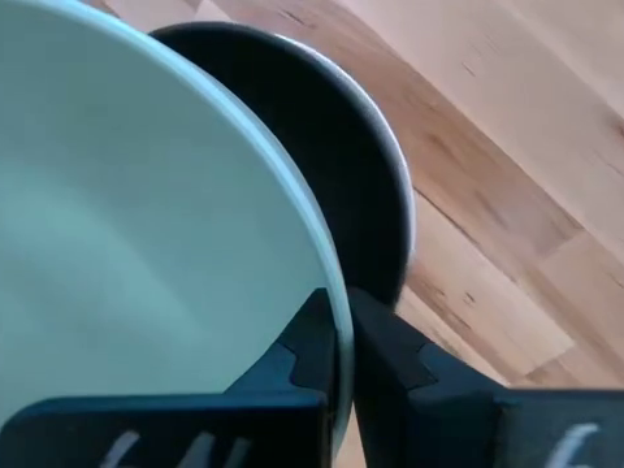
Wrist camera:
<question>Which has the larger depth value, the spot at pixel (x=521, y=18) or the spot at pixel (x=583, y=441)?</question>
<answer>the spot at pixel (x=521, y=18)</answer>
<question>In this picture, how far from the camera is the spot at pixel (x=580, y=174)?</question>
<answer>207 mm</answer>
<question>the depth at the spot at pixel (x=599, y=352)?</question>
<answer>231 mm</answer>
